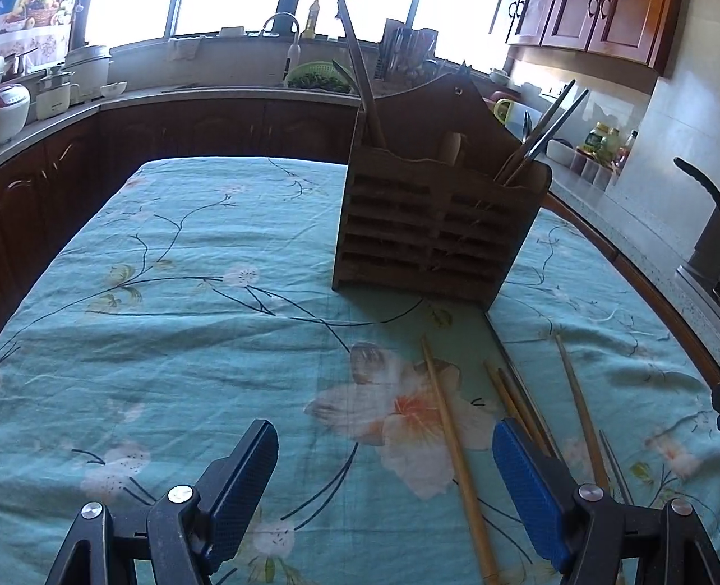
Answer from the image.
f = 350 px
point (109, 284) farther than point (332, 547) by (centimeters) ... 11
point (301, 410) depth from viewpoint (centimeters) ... 18
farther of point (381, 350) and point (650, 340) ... point (650, 340)
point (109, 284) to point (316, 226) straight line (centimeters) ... 21
